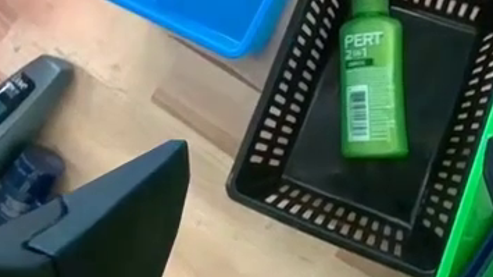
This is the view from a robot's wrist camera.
**Question:** How far does the TCP still need to travel forward to reach the level of the black basket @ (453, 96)?
**Answer:** The black basket: 0.155 m.

**Question:** Should the TCP slide left or right to align with the black basket?
**Answer:** Going by the photo, right.

